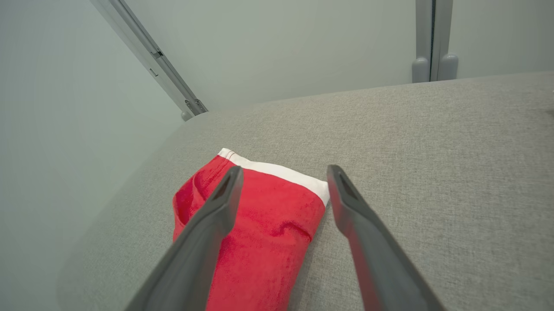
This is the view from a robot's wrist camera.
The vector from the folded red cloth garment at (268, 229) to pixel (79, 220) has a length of 82.1 centimeters.
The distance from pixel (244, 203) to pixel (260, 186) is 2.3 centimeters.
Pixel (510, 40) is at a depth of 45.8 centimeters.
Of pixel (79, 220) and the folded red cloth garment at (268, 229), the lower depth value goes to the folded red cloth garment at (268, 229).
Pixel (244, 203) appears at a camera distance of 21.2 centimeters.
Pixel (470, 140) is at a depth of 21.4 centimeters.
